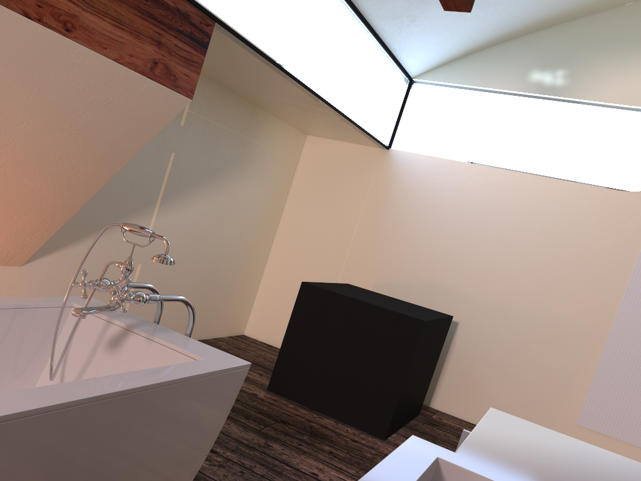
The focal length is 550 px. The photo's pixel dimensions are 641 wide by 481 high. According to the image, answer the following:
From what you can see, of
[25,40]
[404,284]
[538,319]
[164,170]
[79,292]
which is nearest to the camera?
[25,40]

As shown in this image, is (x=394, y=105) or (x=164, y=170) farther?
(x=394, y=105)

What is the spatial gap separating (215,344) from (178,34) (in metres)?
2.75

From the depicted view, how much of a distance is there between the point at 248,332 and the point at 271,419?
1.94 m

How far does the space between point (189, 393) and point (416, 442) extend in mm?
866

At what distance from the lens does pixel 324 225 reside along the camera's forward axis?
4.86 m

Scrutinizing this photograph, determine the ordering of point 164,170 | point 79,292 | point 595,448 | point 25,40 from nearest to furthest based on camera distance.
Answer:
point 595,448
point 25,40
point 79,292
point 164,170

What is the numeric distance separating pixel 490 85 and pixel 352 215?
1.50 meters

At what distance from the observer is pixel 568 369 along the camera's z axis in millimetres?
3979

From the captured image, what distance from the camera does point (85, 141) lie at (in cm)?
237

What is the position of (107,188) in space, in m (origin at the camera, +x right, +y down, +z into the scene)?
(-1.24, -0.43, 3.24)

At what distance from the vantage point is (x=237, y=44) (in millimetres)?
2777

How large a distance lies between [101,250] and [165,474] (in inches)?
79.1

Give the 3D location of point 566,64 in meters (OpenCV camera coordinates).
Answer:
(1.84, -1.48, 4.14)

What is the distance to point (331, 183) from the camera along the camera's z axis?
487 cm

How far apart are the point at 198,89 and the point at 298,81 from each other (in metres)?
0.83

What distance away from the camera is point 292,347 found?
3.68 m

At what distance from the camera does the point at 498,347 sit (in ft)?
13.7

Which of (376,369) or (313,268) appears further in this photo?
(313,268)

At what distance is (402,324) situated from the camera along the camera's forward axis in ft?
11.0

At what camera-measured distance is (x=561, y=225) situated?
4047 mm

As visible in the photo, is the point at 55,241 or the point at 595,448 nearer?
the point at 595,448

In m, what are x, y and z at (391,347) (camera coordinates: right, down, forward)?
(0.43, 0.52, 3.39)
